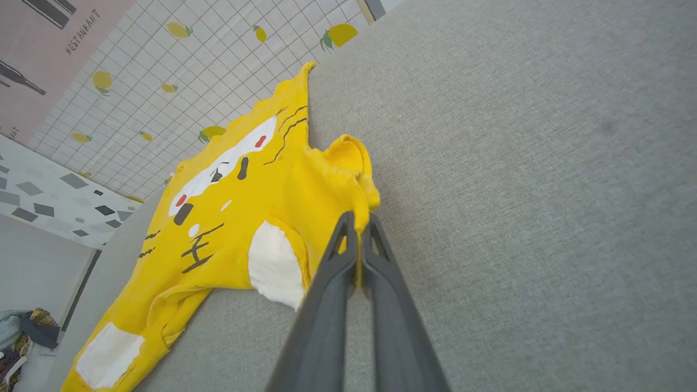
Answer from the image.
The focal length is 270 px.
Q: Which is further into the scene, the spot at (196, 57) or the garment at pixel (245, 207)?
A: Probably the spot at (196, 57).
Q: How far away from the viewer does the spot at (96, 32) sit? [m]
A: Looks like 0.723 m.
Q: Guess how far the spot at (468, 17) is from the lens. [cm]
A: Estimated at 25.9 cm.
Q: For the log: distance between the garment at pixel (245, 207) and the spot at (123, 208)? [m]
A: ~1.372 m
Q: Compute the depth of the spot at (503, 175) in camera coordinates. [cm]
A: About 16.0 cm.
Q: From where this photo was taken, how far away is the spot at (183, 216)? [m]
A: Around 0.344 m.
